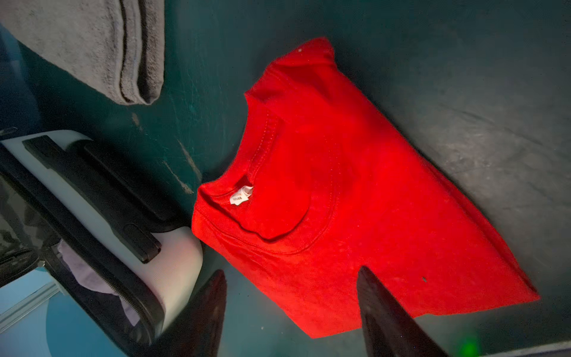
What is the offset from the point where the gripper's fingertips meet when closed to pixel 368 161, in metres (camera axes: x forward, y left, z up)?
(0.043, -0.057, 0.055)

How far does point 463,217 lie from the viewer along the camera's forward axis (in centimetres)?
12.9

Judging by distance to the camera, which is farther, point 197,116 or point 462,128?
point 197,116

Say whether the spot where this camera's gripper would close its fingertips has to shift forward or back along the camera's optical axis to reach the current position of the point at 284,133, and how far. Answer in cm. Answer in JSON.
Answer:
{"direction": "forward", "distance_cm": 5.7}

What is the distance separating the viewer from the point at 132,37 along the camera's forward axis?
6.84 inches

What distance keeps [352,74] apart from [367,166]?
58mm

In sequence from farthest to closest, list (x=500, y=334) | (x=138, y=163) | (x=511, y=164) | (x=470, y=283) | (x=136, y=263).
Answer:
(x=138, y=163)
(x=136, y=263)
(x=500, y=334)
(x=470, y=283)
(x=511, y=164)

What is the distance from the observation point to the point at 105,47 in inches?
7.16

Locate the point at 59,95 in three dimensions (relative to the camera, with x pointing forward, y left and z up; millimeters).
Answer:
(311, 352, 106)

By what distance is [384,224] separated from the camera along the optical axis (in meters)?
0.151

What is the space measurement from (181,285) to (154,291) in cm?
3.6

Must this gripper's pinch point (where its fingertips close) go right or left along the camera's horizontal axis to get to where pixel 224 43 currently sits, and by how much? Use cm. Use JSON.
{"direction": "left", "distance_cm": 4.8}

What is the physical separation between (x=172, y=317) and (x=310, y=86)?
321mm

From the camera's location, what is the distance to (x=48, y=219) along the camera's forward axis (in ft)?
0.718

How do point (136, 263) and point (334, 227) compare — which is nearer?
point (334, 227)

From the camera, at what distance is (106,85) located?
7.67 inches

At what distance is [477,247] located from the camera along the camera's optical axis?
13.2 cm

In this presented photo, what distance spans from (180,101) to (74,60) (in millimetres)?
115

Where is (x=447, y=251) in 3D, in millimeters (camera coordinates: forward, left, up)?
(140, -113, -54)

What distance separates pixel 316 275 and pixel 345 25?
7.87 inches

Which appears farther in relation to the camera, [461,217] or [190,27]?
[190,27]

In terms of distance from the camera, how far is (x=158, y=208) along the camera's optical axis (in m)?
0.273

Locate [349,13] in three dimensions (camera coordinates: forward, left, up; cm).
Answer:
(12.1, -3.8, 8.8)

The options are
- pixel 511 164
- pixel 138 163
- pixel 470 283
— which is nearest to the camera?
pixel 511 164

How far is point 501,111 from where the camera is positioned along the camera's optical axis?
0.111m

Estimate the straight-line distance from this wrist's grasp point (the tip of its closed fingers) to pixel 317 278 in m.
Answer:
0.125

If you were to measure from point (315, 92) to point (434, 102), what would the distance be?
0.072 metres
